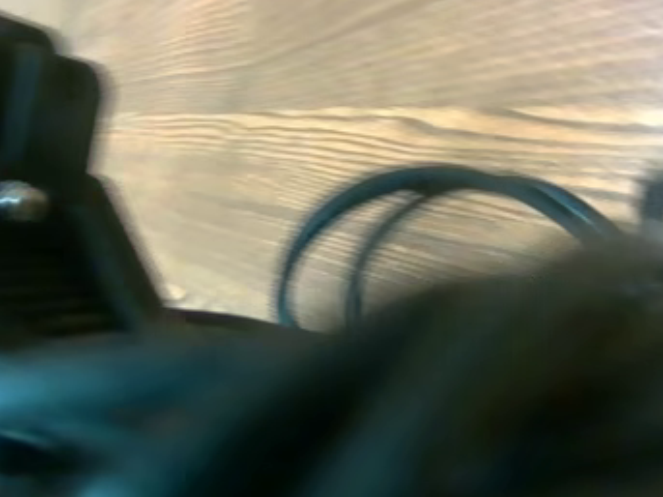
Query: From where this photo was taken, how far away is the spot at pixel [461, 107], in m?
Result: 0.355 metres.
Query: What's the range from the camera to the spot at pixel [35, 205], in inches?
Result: 4.1 inches.
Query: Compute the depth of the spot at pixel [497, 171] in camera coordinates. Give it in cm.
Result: 33.2 centimetres.
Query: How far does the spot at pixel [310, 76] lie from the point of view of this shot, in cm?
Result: 46.2 centimetres.
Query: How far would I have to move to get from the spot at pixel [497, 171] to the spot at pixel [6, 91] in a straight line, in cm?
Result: 26.3 centimetres.
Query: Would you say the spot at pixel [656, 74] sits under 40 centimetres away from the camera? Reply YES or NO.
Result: YES.
